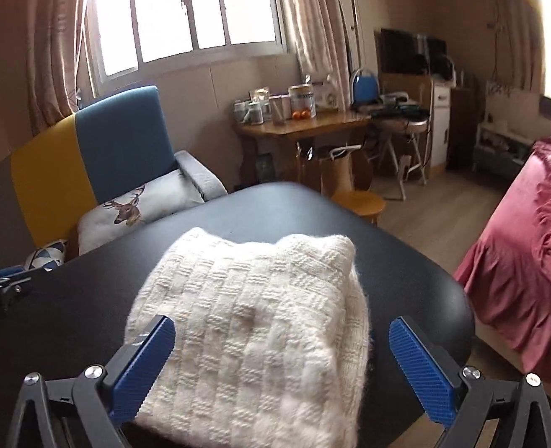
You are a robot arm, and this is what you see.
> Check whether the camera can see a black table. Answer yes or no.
yes
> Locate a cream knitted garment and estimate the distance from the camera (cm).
x=257, y=349, 16.9 cm
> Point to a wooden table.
x=303, y=126
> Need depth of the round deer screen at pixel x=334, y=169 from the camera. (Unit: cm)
can't see any round deer screen
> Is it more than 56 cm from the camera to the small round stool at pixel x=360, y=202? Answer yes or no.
yes
